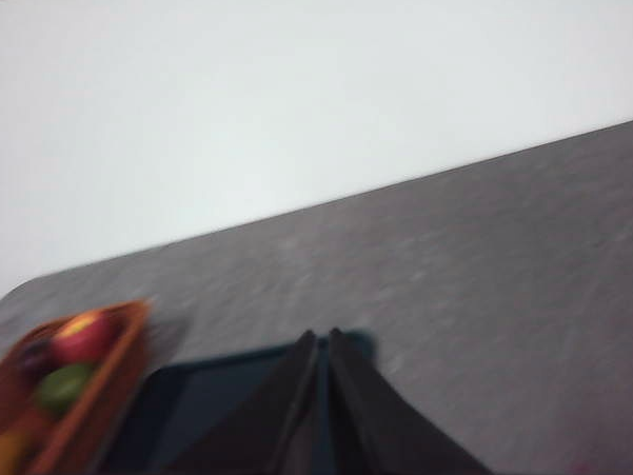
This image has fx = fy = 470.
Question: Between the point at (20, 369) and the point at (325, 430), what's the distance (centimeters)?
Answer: Looks like 38.0 cm.

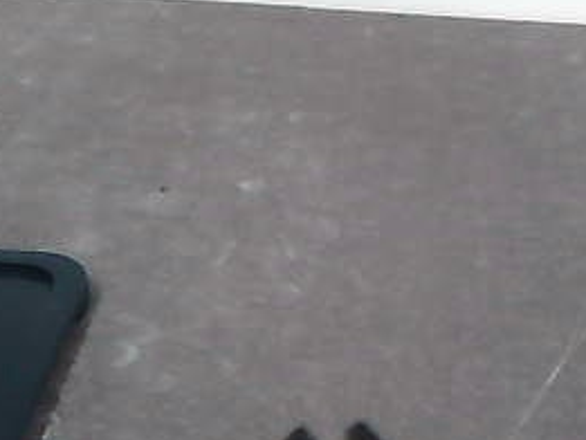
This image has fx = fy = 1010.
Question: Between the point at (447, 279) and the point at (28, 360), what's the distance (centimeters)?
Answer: Looks like 16.7 cm.

